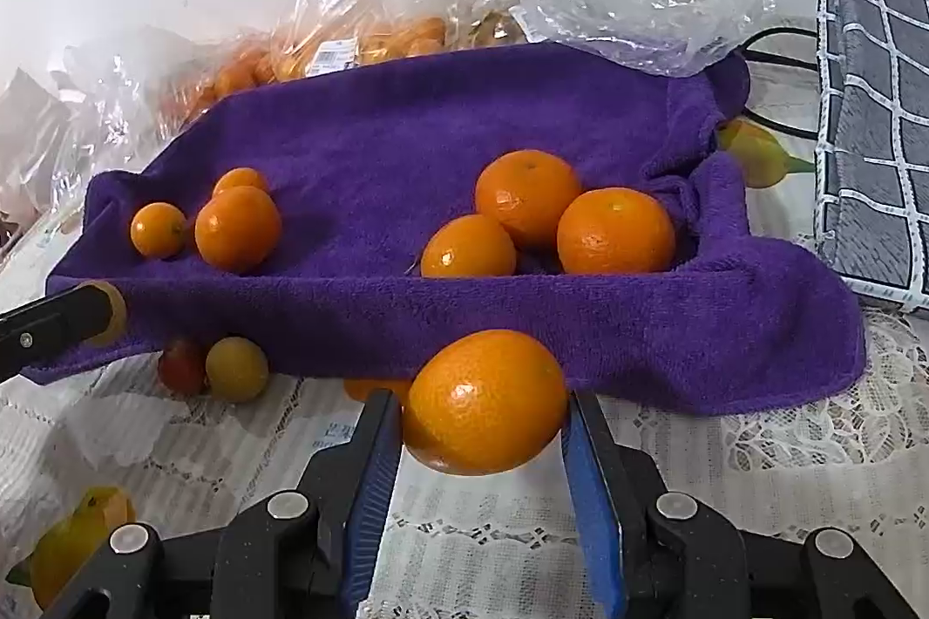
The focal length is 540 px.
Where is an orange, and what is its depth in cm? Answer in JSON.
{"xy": [488, 399], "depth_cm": 10.5}
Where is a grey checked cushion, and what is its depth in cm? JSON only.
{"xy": [899, 207], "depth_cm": 16.0}
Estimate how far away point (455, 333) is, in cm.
16.4
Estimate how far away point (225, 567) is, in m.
0.059
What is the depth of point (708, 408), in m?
0.144
